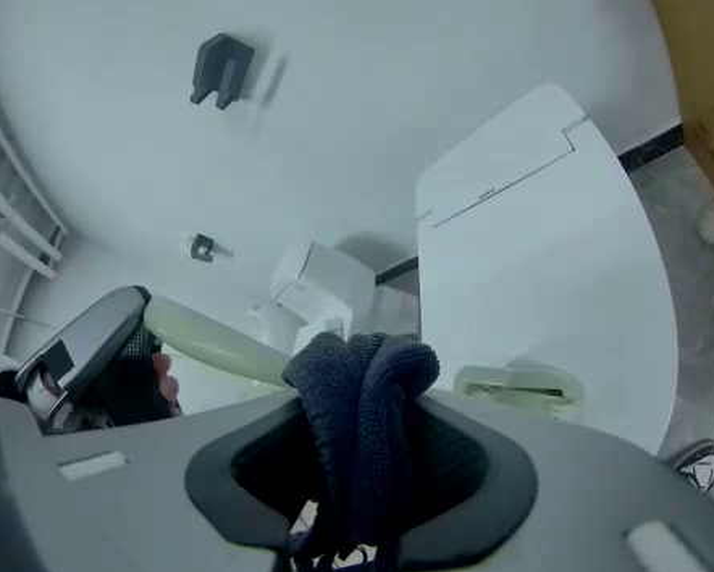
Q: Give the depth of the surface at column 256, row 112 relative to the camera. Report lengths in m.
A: 0.579 metres
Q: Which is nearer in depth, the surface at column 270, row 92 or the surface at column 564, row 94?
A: the surface at column 564, row 94
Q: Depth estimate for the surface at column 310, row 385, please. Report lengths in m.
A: 0.084 metres
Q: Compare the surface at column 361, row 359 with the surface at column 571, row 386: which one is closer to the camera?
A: the surface at column 361, row 359
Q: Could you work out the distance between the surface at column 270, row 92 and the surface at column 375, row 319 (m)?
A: 0.883 metres
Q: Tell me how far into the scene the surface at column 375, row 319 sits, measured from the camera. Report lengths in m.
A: 1.021 metres
